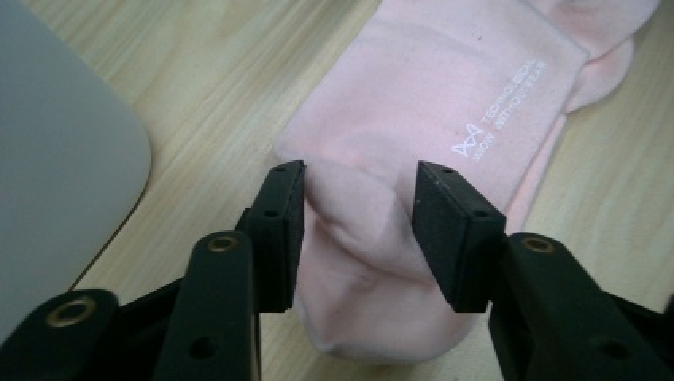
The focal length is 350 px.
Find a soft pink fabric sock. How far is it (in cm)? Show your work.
Pixel: (450, 89)
Endpoints: (326, 77), (529, 199)
Apparent size = √((529 − 326)² + (199 − 77)²) = 237 px
Actual size ≈ 8.3 cm
Depth = focal length × actual size ÷ apparent size = 350 × 8.3 ÷ 237 = 12.3 cm
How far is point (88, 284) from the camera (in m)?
0.12
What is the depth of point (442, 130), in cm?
11.8
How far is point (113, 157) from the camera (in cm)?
10.8
